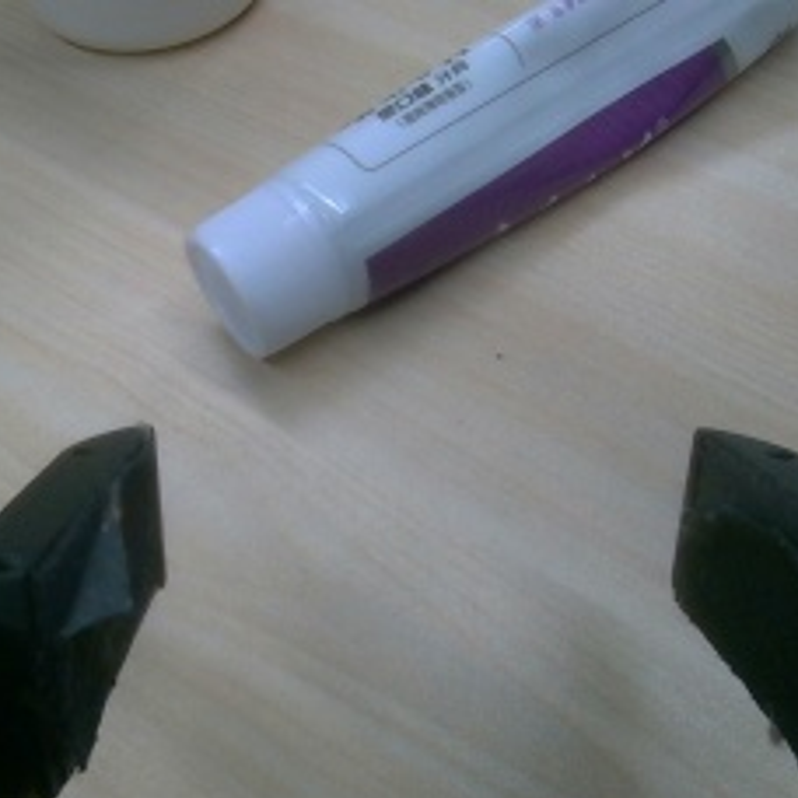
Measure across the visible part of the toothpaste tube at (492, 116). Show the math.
Real span ≈ 3.5 cm
Endpoints: (456, 58), (548, 207)
Span in pixels = sqrt((548 - 456)^2 + (207 - 58)^2) = 175 px
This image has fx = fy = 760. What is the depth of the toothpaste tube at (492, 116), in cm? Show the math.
Depth = focal length * real span / span in pixels = 760 * 3.5 / 175 = 15.2 cm
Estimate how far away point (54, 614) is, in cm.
6.6
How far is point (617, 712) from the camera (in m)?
0.119
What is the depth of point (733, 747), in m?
0.116
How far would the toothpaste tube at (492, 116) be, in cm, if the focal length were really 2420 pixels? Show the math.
Depth = focal length * real span / span in pixels = 2420 * 3.5 / 175 = 48.4 cm
